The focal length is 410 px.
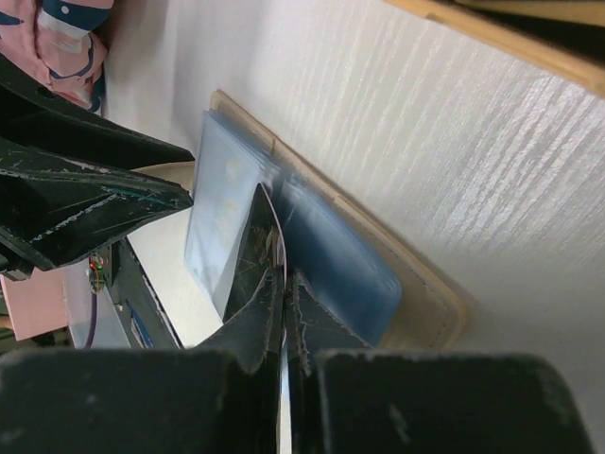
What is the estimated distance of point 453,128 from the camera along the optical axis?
0.353 ft

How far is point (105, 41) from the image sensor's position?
34.0 centimetres

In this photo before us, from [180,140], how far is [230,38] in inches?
3.26

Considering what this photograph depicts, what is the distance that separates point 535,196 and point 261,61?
120 mm

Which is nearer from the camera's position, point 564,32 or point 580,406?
point 564,32

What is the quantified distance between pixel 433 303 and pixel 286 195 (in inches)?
2.60

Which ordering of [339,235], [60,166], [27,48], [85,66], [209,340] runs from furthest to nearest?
[85,66]
[27,48]
[60,166]
[339,235]
[209,340]

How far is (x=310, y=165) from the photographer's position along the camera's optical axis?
155 millimetres

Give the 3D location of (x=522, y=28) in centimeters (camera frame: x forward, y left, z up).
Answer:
(6.7, -3.6, 3.2)

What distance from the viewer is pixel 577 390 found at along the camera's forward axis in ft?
0.308

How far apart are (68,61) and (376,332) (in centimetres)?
25.6

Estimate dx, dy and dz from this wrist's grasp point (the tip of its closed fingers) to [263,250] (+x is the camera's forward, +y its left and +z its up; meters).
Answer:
(0.014, 0.009, 0.008)

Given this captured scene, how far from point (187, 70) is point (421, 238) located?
17.0cm

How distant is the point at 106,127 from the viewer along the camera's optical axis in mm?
205

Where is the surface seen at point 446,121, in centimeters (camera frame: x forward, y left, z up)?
(10.9, -3.8, 2.8)

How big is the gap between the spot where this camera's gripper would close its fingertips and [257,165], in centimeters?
4.5

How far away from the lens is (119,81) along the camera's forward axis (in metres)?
0.329

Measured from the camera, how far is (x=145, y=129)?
11.74 inches

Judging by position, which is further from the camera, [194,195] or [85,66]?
[85,66]

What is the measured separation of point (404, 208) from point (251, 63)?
9.8cm

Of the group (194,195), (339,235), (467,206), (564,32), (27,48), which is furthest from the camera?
(27,48)

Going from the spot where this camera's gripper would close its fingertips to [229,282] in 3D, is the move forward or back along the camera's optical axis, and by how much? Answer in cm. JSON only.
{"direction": "forward", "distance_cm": 4.3}

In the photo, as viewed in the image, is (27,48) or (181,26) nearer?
(181,26)

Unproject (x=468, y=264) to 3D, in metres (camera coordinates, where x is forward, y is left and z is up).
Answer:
(0.110, -0.044, -0.010)

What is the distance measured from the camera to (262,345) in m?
0.078

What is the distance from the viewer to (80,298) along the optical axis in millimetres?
696

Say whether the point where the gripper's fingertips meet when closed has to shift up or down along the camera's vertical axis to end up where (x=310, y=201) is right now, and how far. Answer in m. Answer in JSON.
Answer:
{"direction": "up", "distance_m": 0.026}
